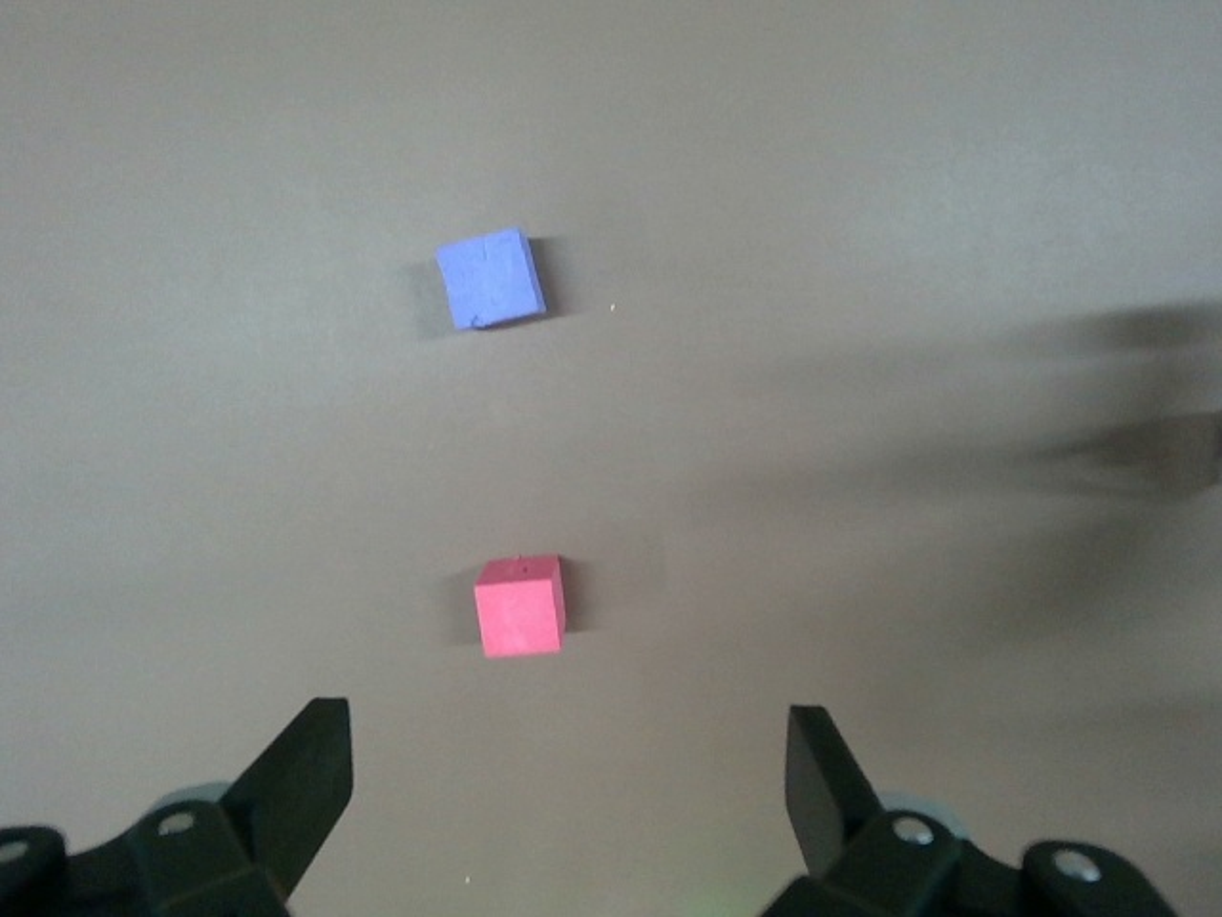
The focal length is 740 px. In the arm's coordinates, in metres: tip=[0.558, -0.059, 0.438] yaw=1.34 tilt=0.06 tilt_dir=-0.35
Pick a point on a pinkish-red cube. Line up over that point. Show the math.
Pinkish-red cube: at (516, 608)
Spot straight below the gripper: (608, 461)
Gap right in the picture ≈ -0.072 m
Gap up in the picture ≈ -0.104 m
Picture right, in the arm's axes = (cos(yaw), sin(yaw)) = (cos(1.34), sin(1.34)) = (0.229, 0.973)
Picture up, in the arm's axes = (-sin(yaw), cos(yaw)) = (-0.973, 0.229)
Move = gap right × picture right + gap up × picture up = -0.072 × (0.229, 0.973) + (-0.104) × (-0.973, 0.229) = (0.085, -0.094) m
Goal = tip + move = (0.558, -0.059) + (0.085, -0.094) = (0.643, -0.153) m
Length of the move = √(0.085² + (-0.094)²) = 0.127 m
Lined up already (within 0.02 m)? 0.127 ≥ 0.02, so no
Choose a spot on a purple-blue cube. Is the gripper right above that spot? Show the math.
Purple-blue cube: at (487, 279)
Spot straight below the gripper: (608, 461)
Gap right in the picture ≈ -0.080 m
Gap up in the picture ≈ 0.139 m
Picture right, in the arm's axes = (cos(yaw), sin(yaw)) = (cos(1.34), sin(1.34)) = (0.229, 0.973)
Picture up, in the arm's axes = (-sin(yaw), cos(yaw)) = (-0.973, 0.229)
Move = gap right × picture right + gap up × picture up = -0.080 × (0.229, 0.973) + 0.139 × (-0.973, 0.229) = (-0.154, -0.046) m
Goal = tip + move = (0.558, -0.059) + (-0.154, -0.046) = (0.404, -0.105) m
Length of the move = √((-0.154)² + (-0.046)²) = 0.161 m
Lined up (within 0.02 m)? 0.161 ≥ 0.02, so no
